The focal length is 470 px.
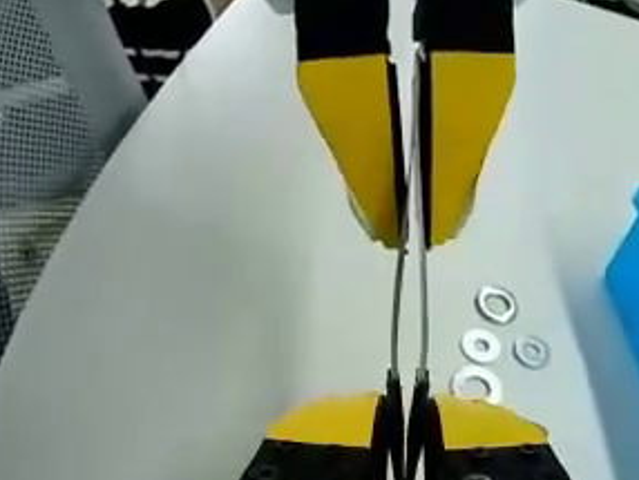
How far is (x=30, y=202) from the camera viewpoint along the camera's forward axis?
23.0 centimetres

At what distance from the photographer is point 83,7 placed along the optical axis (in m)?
0.23

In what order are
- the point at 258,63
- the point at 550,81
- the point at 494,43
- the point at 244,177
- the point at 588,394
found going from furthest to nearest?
the point at 550,81, the point at 258,63, the point at 244,177, the point at 588,394, the point at 494,43

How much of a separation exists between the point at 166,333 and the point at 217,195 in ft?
0.27

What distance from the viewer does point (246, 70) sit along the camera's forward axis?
325 millimetres

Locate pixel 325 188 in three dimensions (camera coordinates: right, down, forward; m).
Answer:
(0.003, -0.026, 0.239)

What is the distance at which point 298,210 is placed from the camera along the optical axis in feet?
0.74

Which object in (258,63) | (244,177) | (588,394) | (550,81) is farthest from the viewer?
(550,81)

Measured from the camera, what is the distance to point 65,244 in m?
0.20

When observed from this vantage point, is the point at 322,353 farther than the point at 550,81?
No

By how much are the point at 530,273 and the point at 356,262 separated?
0.271 ft

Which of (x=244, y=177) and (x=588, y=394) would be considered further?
(x=244, y=177)

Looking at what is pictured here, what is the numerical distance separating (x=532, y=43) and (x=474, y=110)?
1.425 ft

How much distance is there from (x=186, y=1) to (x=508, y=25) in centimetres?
84.2

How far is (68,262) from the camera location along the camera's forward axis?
190mm

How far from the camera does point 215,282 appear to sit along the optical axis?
0.19m

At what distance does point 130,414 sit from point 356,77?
132mm

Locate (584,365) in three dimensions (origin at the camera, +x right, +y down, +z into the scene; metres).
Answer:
(0.107, 0.056, 0.170)

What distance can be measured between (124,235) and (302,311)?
0.295 ft

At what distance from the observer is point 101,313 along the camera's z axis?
175mm

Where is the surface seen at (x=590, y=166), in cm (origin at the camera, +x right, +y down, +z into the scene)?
(18.0, -4.7, 27.5)

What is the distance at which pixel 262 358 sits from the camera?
16.9 cm

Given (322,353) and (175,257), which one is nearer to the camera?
(322,353)
